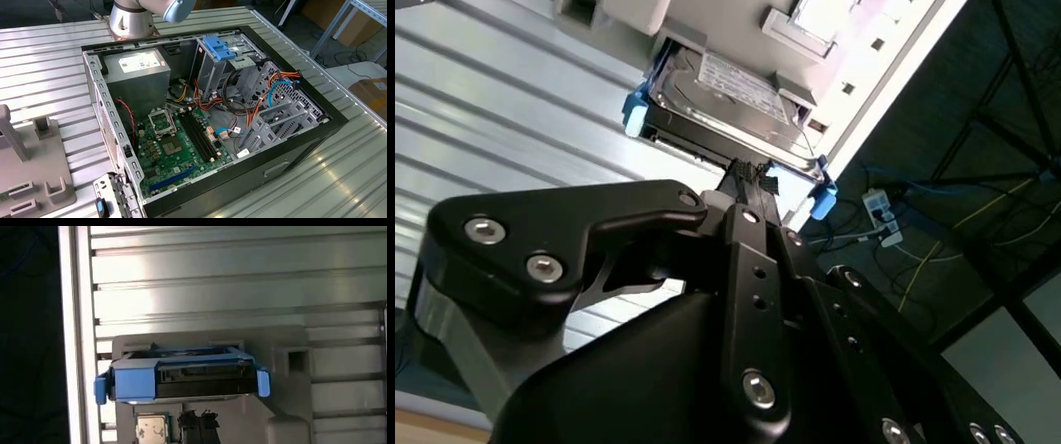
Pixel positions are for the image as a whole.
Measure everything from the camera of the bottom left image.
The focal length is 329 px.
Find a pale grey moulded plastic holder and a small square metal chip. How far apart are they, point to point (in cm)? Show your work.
Pale grey moulded plastic holder: pixel (283, 398), depth ≈ 36.1 cm
Small square metal chip: pixel (149, 428), depth ≈ 35.0 cm
Difference in the image plane ≈ 15.0 cm
Depth difference = 36.1 − 35.0 = 1.1 cm
Straight-line distance = √(difference in the image plane² + depth difference²) = √(15.0² + 1.1²) = 15.0 cm
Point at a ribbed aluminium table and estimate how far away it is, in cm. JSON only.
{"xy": [238, 231], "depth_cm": 37.0}
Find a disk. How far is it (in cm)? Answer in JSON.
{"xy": [184, 380], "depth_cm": 21.6}
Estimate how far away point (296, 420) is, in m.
0.23
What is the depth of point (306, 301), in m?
0.37
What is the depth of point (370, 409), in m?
0.36
